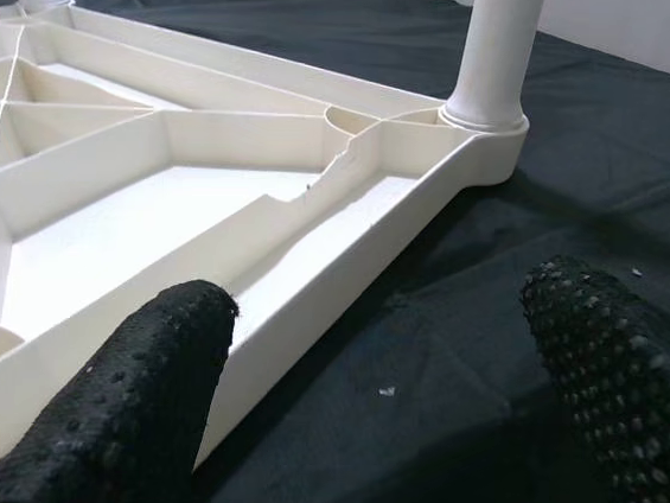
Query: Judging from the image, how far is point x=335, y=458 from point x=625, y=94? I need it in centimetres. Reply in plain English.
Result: The Euclidean distance from point x=335, y=458 to point x=625, y=94 measures 47.6 centimetres.
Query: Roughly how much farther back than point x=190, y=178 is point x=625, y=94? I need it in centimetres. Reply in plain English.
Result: Taking point x=190, y=178 as the reference, point x=625, y=94 is farther away by 18.2 centimetres.
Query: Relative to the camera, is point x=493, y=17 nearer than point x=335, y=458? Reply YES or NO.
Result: NO
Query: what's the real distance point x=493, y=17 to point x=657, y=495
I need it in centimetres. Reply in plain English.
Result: distance from point x=493, y=17 to point x=657, y=495 is roughly 24.5 centimetres
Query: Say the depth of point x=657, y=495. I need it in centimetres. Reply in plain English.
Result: The range from the camera to point x=657, y=495 is 6.3 centimetres.
